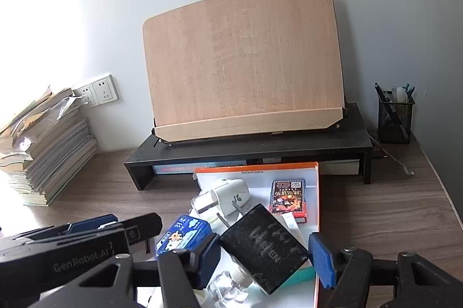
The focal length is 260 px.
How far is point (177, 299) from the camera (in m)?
0.06
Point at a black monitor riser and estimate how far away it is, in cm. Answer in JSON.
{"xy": [254, 149], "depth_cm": 44.8}
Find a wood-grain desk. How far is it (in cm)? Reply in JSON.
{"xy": [385, 211], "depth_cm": 37.5}
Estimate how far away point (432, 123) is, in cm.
54.8
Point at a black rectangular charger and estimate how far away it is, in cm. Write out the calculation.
Location: (265, 247)
Opposite edges: (237, 220), (290, 276)
Apparent size = sqrt((290 - 237)**2 + (276 - 220)**2) = 77 px
Physical size ~ 4.0 cm
Depth = focal length * physical size / apparent size = 260 * 4.0 / 77 = 13.5 cm
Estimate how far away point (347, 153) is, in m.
0.43
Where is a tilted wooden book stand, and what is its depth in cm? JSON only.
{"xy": [244, 63], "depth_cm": 44.5}
